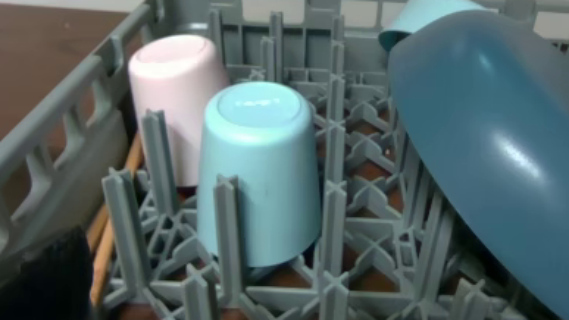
The light-blue cup at (258, 137), left of the hand or right of it?
Left.

What's the approach-axis offset to the pink cup at (177, 65) from the fingertips? Report lengths in cm.
20.1 cm.

In this wrist-cam shot, is the blue plate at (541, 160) on the left or the right side of the fingers?
Right.

